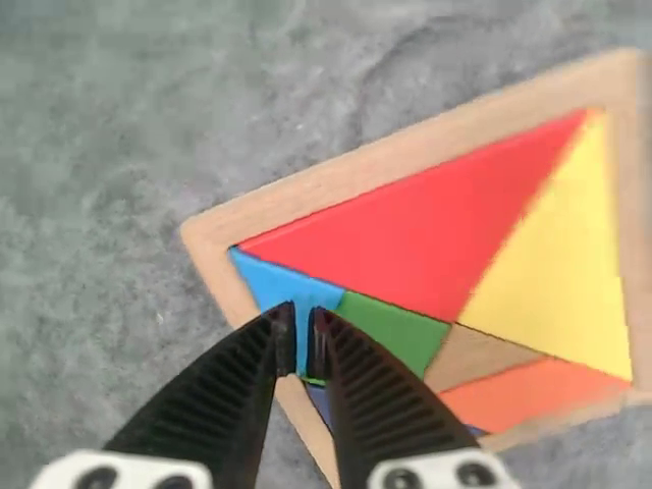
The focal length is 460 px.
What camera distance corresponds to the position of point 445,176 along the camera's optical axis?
5.55 inches

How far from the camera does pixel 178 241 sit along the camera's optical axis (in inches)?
5.66

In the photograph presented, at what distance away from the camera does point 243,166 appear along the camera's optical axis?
0.450ft

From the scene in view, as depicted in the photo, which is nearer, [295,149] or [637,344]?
[295,149]

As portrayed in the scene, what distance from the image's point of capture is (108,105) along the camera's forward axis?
126 mm

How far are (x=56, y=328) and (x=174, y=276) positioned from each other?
42mm

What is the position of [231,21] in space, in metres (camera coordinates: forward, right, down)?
(0.123, -0.024, -0.058)

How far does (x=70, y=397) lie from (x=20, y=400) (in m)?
0.016

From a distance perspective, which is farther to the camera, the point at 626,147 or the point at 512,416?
the point at 512,416

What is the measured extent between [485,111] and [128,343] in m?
0.135

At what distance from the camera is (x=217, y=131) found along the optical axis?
13.2 centimetres

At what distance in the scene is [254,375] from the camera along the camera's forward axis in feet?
0.327

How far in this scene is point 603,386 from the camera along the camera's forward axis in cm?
18.3

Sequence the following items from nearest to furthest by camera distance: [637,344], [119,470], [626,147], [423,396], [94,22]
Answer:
[119,470]
[423,396]
[94,22]
[626,147]
[637,344]

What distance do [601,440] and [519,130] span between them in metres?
0.147

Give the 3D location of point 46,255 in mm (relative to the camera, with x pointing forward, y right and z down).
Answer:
(140, -82, 5)

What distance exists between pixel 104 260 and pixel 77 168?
0.095ft

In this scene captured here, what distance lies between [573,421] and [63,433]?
0.643ft

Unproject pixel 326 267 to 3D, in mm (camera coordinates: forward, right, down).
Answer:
(146, 2, 9)

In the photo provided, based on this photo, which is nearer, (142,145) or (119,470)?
(119,470)

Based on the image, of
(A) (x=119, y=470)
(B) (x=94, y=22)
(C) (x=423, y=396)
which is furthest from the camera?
(B) (x=94, y=22)

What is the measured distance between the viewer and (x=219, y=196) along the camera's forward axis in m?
0.140

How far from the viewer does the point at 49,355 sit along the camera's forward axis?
15.3 centimetres
